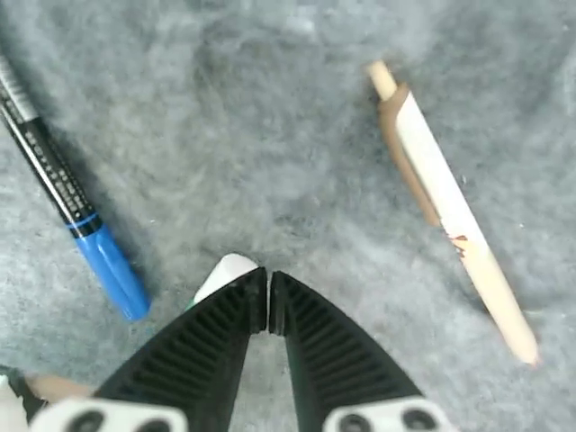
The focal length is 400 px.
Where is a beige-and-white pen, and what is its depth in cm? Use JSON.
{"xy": [451, 206], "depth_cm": 13.8}
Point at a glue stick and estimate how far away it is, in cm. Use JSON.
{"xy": [225, 270], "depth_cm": 14.8}
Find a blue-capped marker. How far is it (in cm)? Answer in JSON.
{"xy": [86, 230], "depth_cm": 14.0}
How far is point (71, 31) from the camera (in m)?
0.119
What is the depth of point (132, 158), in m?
0.137
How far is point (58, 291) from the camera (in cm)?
16.4
